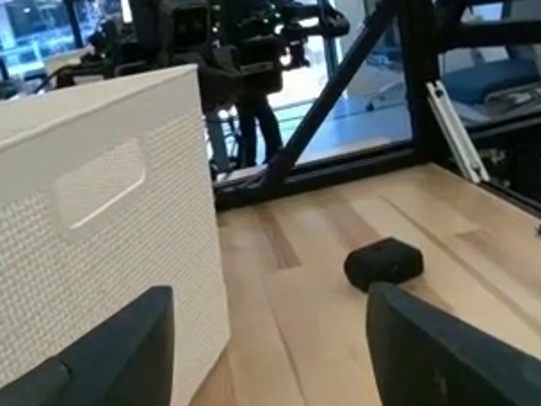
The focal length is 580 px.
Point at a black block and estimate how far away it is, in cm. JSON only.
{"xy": [383, 262], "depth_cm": 49.9}
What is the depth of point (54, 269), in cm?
27.0
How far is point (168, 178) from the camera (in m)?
0.370
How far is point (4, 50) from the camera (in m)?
4.306
